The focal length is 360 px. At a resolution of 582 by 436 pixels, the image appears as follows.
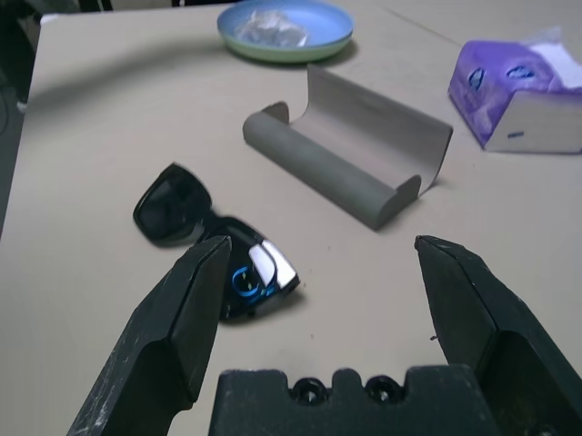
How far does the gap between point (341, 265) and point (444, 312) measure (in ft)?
0.42

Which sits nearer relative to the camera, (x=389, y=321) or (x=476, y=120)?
(x=389, y=321)

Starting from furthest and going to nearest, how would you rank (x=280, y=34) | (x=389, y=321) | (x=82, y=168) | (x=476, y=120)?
(x=280, y=34)
(x=476, y=120)
(x=82, y=168)
(x=389, y=321)

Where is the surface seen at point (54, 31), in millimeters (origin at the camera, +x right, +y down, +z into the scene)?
(-332, -264, 506)

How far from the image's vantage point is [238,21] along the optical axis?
1.717ft

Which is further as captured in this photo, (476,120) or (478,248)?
(476,120)

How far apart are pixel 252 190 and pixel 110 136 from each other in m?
0.15

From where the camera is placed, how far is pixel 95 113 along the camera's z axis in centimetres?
35.1

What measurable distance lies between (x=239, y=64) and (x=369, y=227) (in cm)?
30.9

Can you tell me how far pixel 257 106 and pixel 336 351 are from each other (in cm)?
27.3

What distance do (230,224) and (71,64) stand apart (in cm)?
36.0

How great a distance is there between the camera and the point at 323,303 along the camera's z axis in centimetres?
20.7

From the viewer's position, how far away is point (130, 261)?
222 millimetres

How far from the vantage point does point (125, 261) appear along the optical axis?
0.22 metres

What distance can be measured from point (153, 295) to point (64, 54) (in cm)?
49.5

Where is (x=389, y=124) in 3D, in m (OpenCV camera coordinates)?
(0.086, -0.077, 0.301)

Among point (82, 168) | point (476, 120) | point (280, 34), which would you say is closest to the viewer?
point (82, 168)

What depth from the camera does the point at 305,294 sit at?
0.692 feet

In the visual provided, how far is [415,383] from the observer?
59mm

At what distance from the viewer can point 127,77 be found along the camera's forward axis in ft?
1.36

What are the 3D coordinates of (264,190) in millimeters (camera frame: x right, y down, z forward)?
(-17, -20, 279)

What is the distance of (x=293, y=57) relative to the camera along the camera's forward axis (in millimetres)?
449
